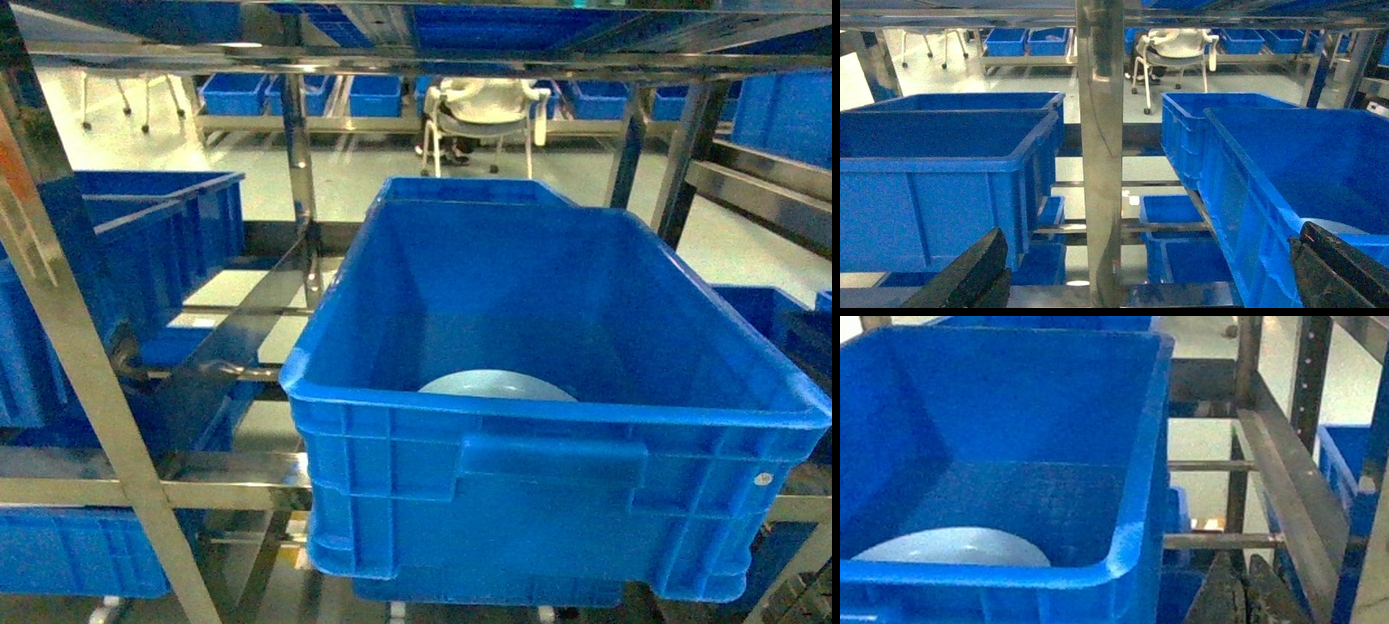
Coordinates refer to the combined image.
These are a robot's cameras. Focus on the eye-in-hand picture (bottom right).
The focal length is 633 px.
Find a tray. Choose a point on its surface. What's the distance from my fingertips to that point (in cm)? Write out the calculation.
Where the fingertips would meet: pixel (1234, 573), depth ≈ 10.1 cm
Tray: pixel (956, 546), depth ≈ 56.3 cm
Ahead = object depth - fingertip depth = 56.3 - 10.1 = 46.2 cm
Right of the fingertips ≈ -20.7 cm
Down from the fingertips ≈ 8.0 cm
Straight-line distance = sqrt(ahead^2 + right^2 + down^2) = sqrt(46.2^2 + (-20.7)^2 + 8.0^2) = 51.3 cm
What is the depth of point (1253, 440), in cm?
96.6
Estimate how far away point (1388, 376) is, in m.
0.368
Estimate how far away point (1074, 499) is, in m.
0.685
